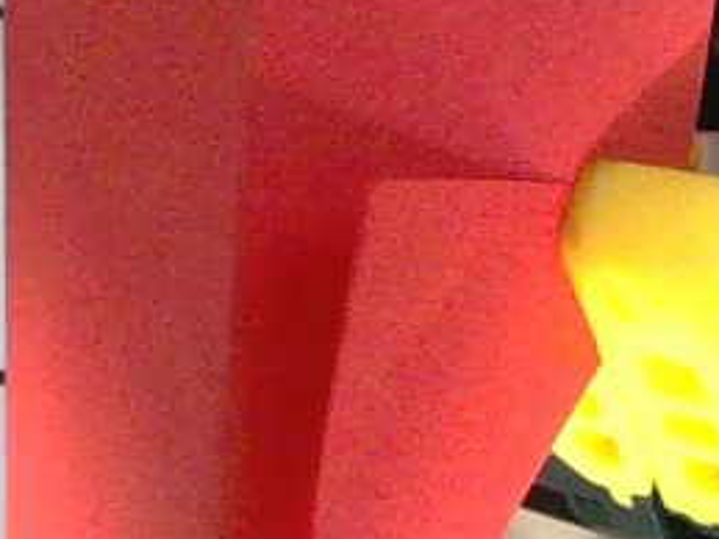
How much distance separates the camera from the spot at (456, 459) in m?
0.142
If I drew a straight line from the spot at (406, 295) to the spot at (664, 268), how long would it be in m?
0.041
Between the spot at (620, 154) and the spot at (406, 295), what's closest to the camera?
spot at (406, 295)
Does the spot at (584, 209) sit beyond the 0.3 m mark from the camera? True or false?
False
Depth to the spot at (434, 184), please. Answer in m.
0.135
Please estimate how far the spot at (456, 459) lies from the spot at (556, 206). Answer in m.
0.037
